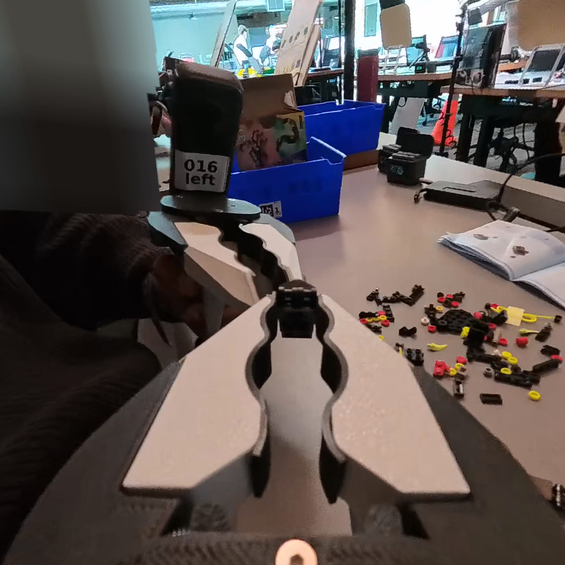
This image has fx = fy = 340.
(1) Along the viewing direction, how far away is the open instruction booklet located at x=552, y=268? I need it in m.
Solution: 0.425 meters
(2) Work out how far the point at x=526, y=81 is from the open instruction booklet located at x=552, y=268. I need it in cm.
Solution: 199.9 centimeters
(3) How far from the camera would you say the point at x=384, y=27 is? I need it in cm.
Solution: 268.5 centimeters
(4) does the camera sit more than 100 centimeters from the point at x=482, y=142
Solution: yep
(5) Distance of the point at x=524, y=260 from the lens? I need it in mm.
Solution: 431 millimeters
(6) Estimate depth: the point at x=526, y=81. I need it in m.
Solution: 1.879 meters
